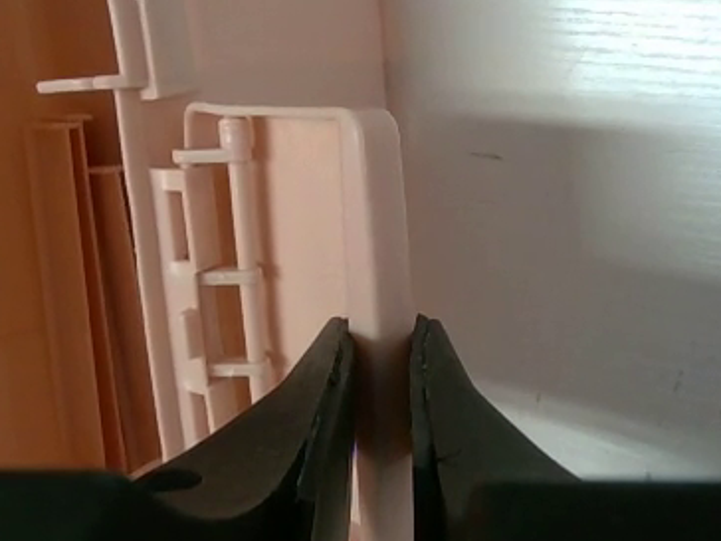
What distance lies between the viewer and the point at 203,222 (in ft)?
0.497

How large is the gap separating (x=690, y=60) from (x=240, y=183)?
119mm

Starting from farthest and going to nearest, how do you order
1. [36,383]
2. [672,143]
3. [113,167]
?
[36,383] → [113,167] → [672,143]

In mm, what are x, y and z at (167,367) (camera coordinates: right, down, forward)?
(-39, 20, 161)

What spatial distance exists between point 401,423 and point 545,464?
5.8 centimetres

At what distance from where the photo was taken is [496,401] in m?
0.251

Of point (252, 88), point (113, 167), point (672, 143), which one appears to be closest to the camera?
point (252, 88)

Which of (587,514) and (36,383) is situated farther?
(36,383)

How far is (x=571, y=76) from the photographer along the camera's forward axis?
0.683 feet

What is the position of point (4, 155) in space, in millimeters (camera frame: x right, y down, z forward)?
(-142, -46, 320)

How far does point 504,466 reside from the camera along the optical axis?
0.080 meters

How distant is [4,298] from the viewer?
0.335m

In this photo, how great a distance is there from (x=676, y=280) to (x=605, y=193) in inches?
1.21

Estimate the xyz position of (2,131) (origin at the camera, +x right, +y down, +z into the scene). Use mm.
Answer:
(-141, -55, 316)

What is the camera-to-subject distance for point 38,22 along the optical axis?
30.9 centimetres

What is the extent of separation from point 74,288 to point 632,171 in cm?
23.8

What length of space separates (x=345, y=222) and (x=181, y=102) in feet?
0.151

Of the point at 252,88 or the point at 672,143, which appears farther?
the point at 672,143

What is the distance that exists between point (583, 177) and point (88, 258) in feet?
0.682

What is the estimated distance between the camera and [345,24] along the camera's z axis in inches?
8.34

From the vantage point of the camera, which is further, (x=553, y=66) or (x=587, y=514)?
(x=553, y=66)

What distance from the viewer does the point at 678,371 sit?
0.212m

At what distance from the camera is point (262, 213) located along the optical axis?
0.149 metres
